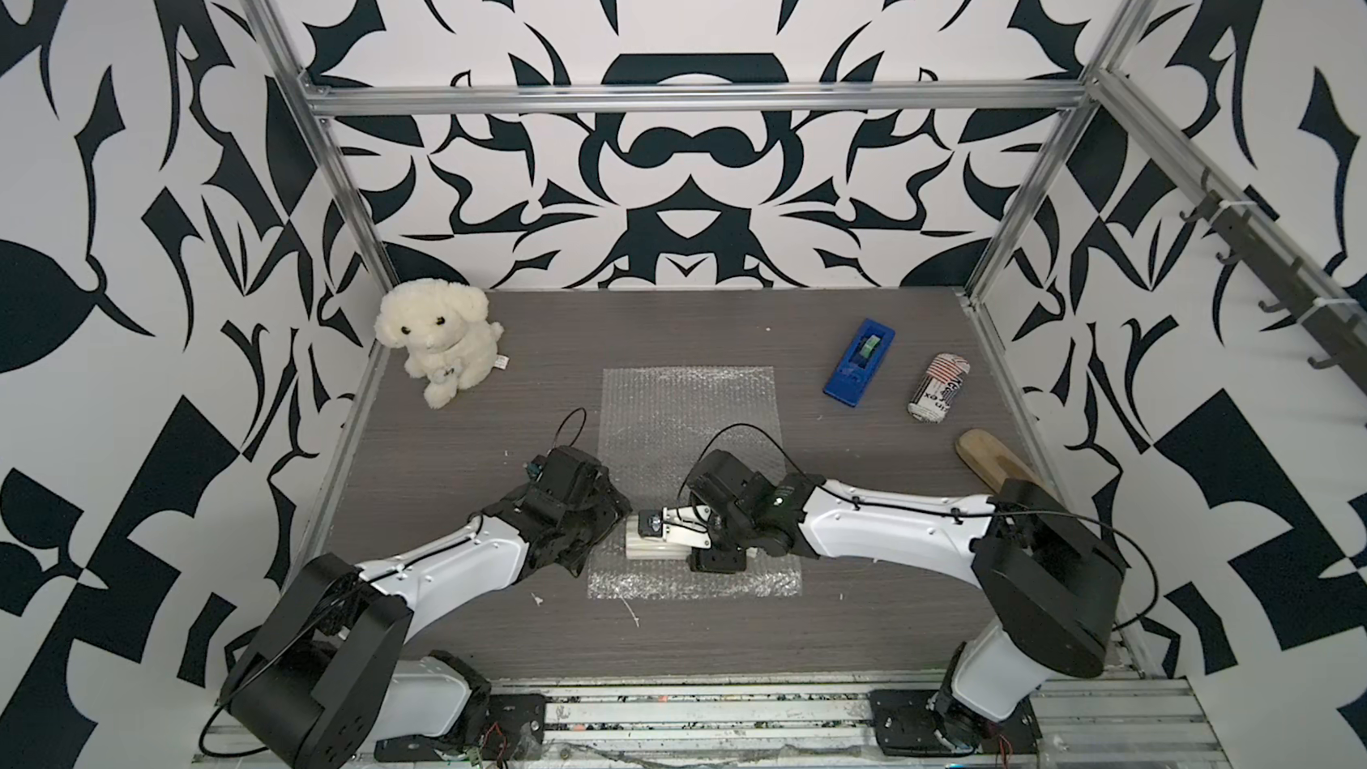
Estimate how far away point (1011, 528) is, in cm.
50.9
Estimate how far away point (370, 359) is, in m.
1.19
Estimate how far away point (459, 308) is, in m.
0.95
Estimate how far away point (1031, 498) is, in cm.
49.2
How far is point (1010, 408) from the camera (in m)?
1.08
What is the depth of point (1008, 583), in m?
0.45
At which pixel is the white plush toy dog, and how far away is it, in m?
(445, 330), 0.945 m
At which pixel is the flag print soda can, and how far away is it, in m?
(933, 396), 1.029 m
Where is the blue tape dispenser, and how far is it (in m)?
(860, 363), 1.055 m
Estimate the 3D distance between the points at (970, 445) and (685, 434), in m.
0.46
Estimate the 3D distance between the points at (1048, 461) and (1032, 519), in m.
0.66
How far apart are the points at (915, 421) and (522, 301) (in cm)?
77.0
